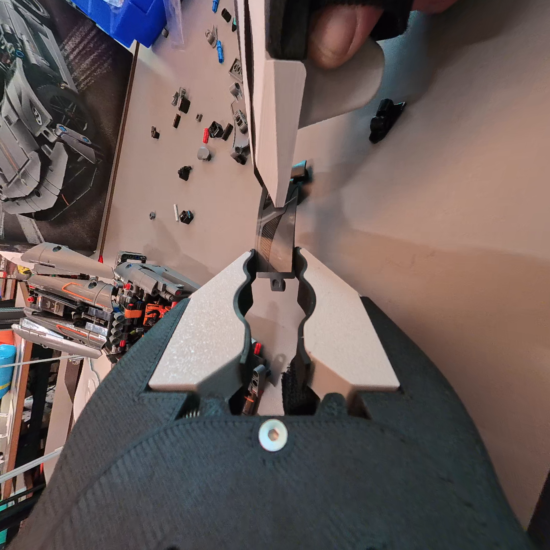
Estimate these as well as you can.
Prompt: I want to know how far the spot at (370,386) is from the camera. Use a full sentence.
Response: The z-distance from the camera to the spot at (370,386) is 6.2 centimetres.

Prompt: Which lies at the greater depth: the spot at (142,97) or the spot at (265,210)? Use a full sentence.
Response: Given the spot at (142,97) and the spot at (265,210), the farther one from the lens is the spot at (142,97).

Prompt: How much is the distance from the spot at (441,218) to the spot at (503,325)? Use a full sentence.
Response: The direct distance between the spot at (441,218) and the spot at (503,325) works out to 5.6 centimetres.

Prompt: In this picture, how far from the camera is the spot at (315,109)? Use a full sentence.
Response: The spot at (315,109) has a depth from the camera of 10.4 centimetres.

